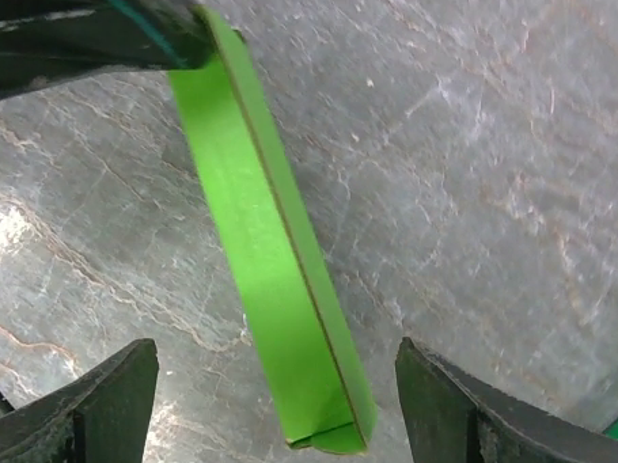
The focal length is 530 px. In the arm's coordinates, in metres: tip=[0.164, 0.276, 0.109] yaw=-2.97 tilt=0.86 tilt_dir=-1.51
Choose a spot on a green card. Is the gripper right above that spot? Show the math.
Green card: at (322, 398)
Spot straight below the gripper: (268, 344)
Offset right in the picture ≈ 0.016 m
Offset up in the picture ≈ -0.016 m
Picture right, in the arm's axes = (cos(yaw), sin(yaw)) = (cos(-2.97), sin(-2.97)) = (-0.985, -0.171)
Picture up, in the arm's axes = (-sin(yaw), cos(yaw)) = (0.171, -0.985)
Move = offset right * picture right + offset up * picture up = 0.016 * (-0.985, -0.171) + (-0.016) * (0.171, -0.985) = (-0.018, 0.013) m
New position = tip + move = (0.164, 0.276) + (-0.018, 0.013) = (0.146, 0.289) m
Length of the move = sqrt((-0.018)^2 + 0.013^2) = 0.022 m
Lined up (within 0.02 m)? 0.022 >= 0.02, so no
